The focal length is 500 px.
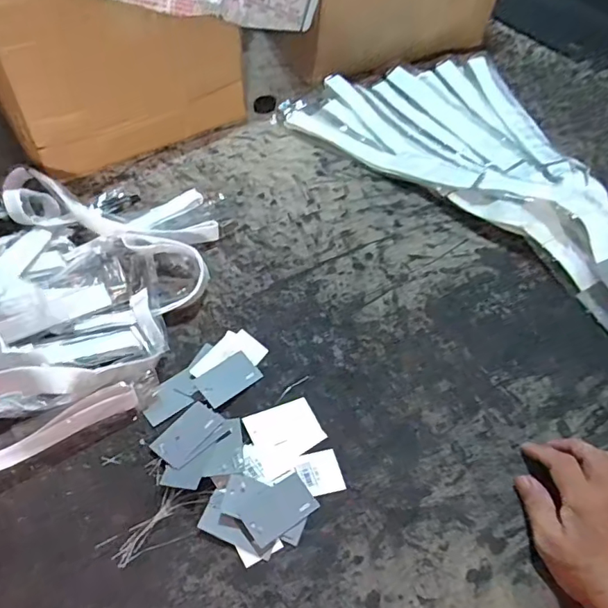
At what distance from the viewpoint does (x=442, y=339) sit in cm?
61.4

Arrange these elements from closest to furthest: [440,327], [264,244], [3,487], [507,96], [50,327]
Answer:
1. [3,487]
2. [50,327]
3. [440,327]
4. [264,244]
5. [507,96]

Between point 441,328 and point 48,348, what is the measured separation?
44.9cm

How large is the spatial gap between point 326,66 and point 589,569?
0.817 meters

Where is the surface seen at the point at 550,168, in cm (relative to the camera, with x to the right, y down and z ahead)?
(30.6, -16.4, 73.9)

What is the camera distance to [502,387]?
1.885ft

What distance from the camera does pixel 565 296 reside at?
0.667m

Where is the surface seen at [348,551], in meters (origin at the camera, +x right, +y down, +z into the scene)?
(0.039, 0.227, 0.439)

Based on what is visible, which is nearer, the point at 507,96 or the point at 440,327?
the point at 440,327

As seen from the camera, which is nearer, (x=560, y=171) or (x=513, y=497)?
(x=513, y=497)

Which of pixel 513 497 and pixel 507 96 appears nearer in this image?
pixel 513 497

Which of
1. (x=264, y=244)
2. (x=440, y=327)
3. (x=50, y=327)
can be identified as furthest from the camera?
(x=264, y=244)

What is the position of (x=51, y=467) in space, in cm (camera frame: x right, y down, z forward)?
(-25.3, 16.4, 45.3)

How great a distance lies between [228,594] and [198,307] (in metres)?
0.333

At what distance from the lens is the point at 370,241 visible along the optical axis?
709 mm

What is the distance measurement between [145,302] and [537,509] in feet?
1.480

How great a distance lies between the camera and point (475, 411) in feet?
1.803

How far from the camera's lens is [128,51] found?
0.699 m

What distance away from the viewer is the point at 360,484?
480 millimetres

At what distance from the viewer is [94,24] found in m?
0.666

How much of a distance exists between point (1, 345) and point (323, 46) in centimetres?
70.1

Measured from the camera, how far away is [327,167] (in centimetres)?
80.8

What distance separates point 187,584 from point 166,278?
37.5 centimetres
